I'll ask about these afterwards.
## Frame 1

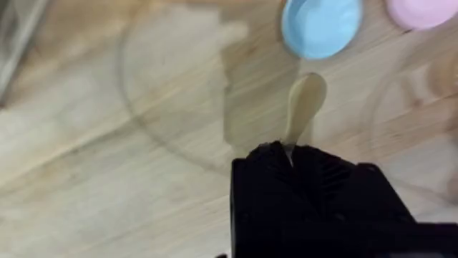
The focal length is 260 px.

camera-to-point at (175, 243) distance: 382 millimetres
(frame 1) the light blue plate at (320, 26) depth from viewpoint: 280 millimetres
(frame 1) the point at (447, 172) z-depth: 338 millimetres
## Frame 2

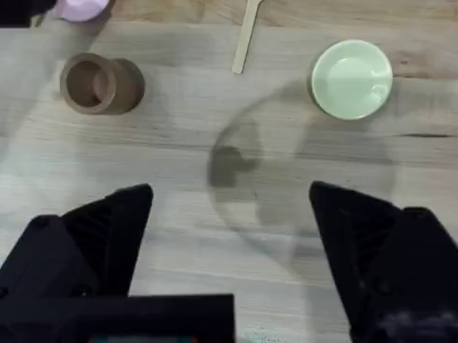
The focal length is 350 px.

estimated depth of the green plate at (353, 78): 356 millimetres
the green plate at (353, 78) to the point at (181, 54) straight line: 182 millimetres
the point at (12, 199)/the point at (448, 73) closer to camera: The point at (448, 73)
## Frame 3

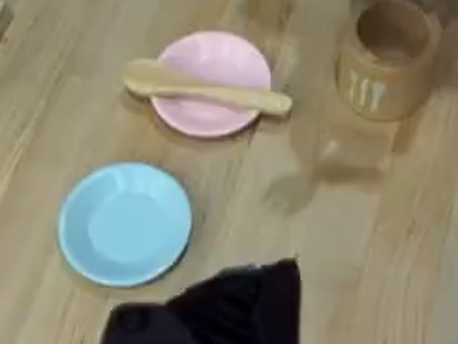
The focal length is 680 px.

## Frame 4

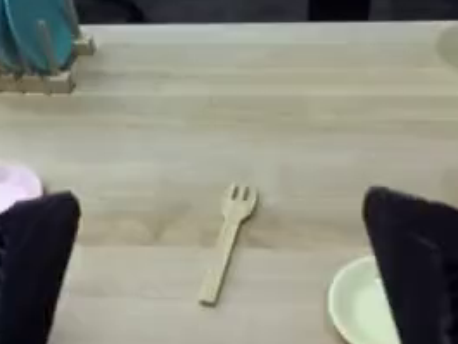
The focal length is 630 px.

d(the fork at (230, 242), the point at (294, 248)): 45 millimetres
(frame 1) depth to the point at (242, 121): 321 millimetres
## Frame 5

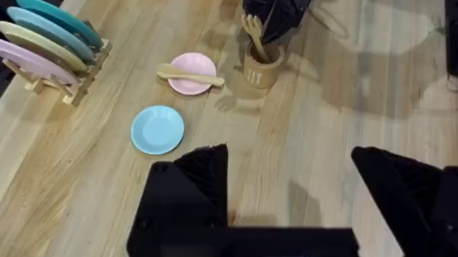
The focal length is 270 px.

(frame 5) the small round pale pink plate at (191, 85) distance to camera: 444 millimetres
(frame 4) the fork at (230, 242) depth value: 450 millimetres
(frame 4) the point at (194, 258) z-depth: 449 millimetres
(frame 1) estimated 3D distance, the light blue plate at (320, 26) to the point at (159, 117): 210 millimetres
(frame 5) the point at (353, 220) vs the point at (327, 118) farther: The point at (327, 118)
